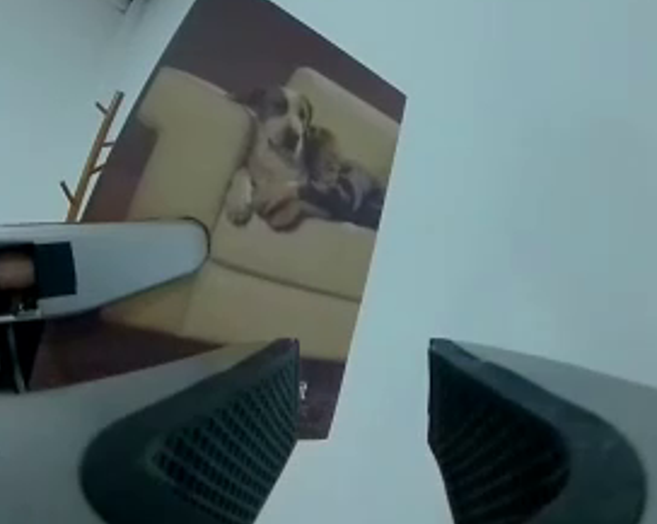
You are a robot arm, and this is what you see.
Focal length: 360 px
How far is pixel 634,138 from where the picture was taken? Use cm. Number only.
35.1
In the actual world, pixel 532,315 is how far from pixel 51,153? Use cm. Number only.
214.0
Which object lies further away from the lens, pixel 32,68 or pixel 532,315?
pixel 32,68
Tell me how far into the scene pixel 51,153 sits, measured from the camera. Use cm. Number only.
160.9
